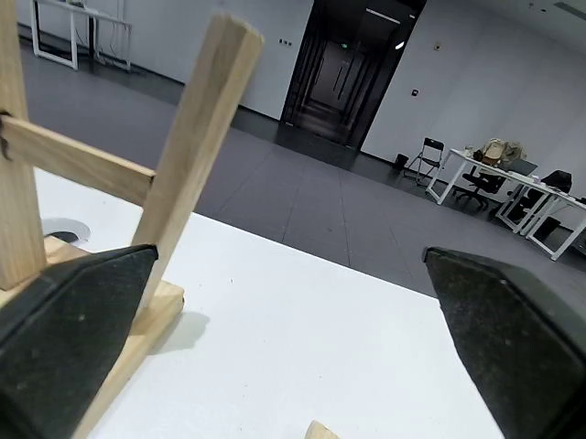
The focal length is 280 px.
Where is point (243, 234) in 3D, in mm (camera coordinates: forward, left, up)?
(411, 71, 1)

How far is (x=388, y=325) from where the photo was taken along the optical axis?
0.347 meters

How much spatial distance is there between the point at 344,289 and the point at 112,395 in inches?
10.87

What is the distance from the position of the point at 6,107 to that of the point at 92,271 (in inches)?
8.10

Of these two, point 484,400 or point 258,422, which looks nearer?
point 484,400

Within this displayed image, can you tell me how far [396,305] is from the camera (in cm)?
38.6

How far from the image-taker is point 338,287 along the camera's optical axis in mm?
378

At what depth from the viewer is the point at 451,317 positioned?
8.2 cm

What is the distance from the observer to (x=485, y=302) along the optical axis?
67 mm

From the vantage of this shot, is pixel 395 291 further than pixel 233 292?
Yes

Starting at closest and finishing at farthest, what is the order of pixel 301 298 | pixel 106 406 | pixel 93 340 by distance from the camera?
pixel 93 340 < pixel 106 406 < pixel 301 298

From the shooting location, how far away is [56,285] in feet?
0.182

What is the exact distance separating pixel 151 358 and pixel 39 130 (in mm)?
181

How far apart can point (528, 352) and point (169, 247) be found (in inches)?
7.75

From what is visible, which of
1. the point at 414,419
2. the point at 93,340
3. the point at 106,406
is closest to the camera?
the point at 93,340

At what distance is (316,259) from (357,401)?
0.206m

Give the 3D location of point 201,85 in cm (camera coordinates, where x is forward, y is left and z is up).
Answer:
(14.3, 4.6, 7.7)

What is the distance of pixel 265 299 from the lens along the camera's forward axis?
316 mm

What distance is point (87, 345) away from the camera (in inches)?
2.45

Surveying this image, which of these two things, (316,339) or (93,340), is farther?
(316,339)

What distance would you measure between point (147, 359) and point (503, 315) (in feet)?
0.784

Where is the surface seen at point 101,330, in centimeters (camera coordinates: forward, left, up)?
(6.8, 4.6, -2.3)

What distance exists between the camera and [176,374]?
8.57 inches
